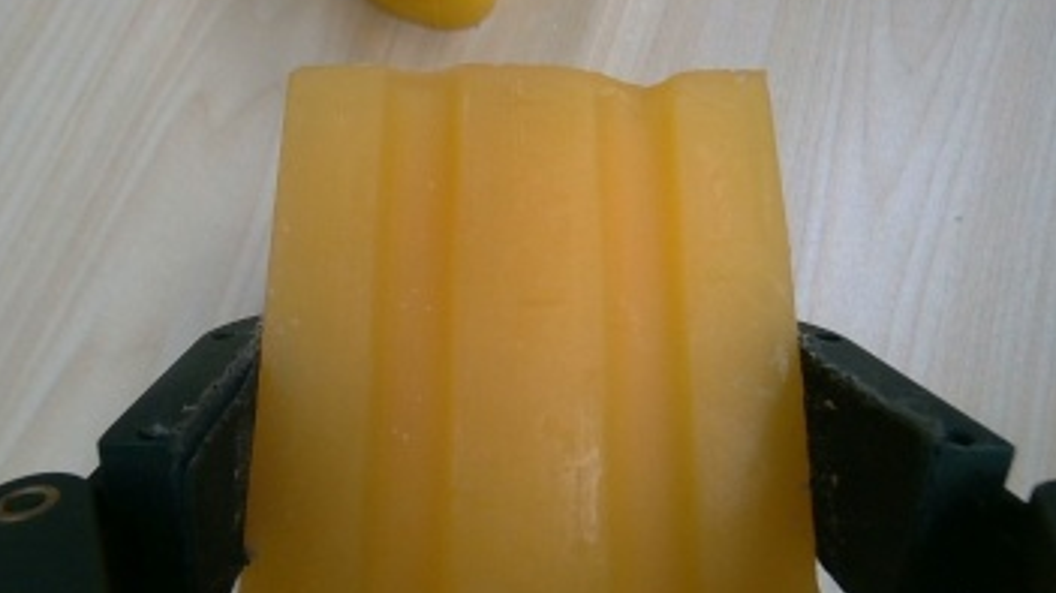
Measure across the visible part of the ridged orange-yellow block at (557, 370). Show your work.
Physical size: about 6.5 cm
Edges: (263, 370), (795, 370)
Apparent size = 795 - 263 = 532 px
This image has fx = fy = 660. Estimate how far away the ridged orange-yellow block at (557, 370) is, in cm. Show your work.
Depth = focal length * physical size / apparent size = 660 * 6.5 / 532 = 8.1 cm
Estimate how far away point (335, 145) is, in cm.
8.5
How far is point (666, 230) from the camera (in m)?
0.081
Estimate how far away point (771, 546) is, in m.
0.074
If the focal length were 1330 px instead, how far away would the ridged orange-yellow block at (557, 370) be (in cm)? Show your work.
Depth = focal length * physical size / apparent size = 1330 * 6.5 / 532 = 16.2 cm
